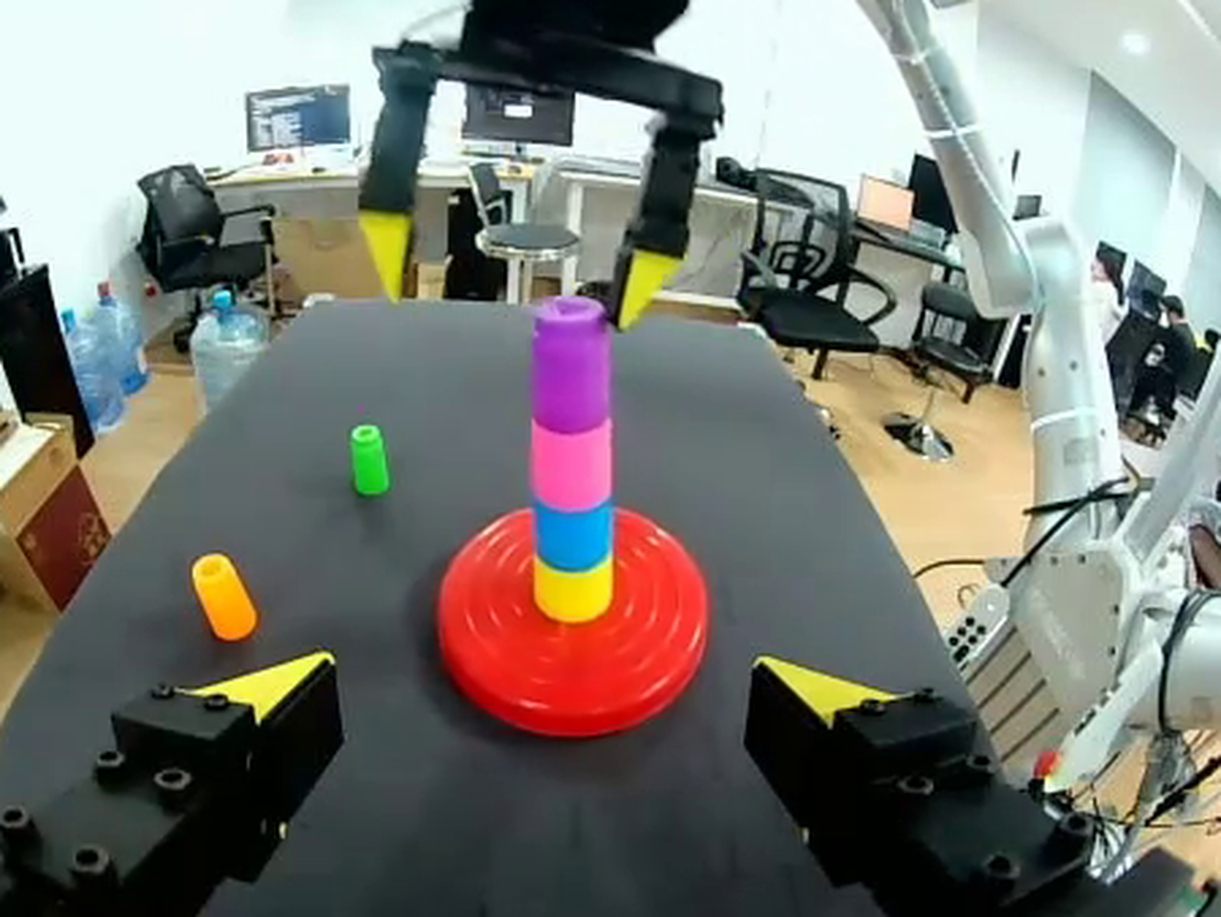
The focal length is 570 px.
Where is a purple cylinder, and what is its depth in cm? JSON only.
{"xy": [568, 354], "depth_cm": 26.0}
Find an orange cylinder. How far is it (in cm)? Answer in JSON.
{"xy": [223, 598], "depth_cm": 31.2}
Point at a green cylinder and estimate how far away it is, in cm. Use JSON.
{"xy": [370, 459], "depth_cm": 45.3}
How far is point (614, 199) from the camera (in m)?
2.76
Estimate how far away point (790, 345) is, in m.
1.79
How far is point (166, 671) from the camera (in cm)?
29.9
